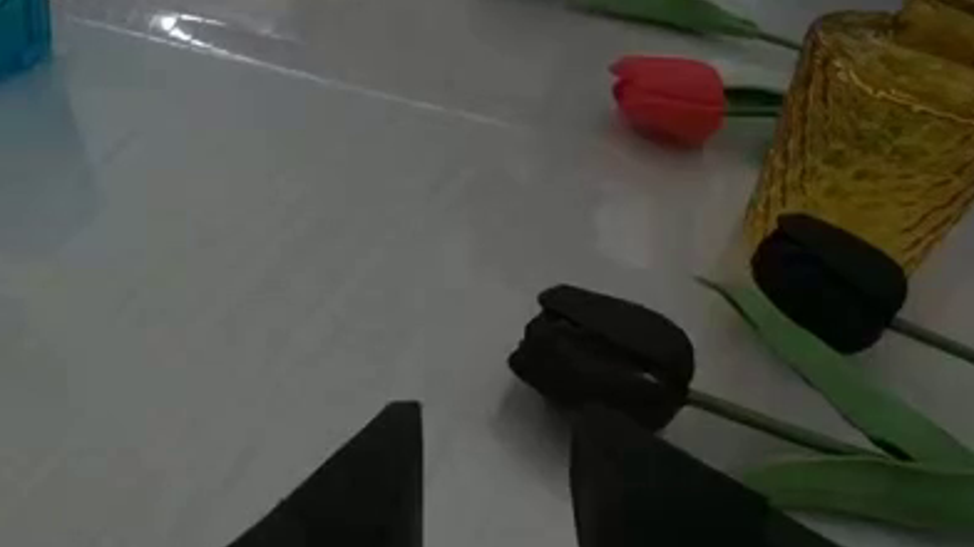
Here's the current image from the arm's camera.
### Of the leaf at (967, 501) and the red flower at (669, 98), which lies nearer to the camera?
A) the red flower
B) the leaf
B

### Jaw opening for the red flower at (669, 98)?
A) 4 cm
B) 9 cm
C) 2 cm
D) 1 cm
A

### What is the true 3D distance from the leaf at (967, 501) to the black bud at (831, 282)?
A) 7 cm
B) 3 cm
A

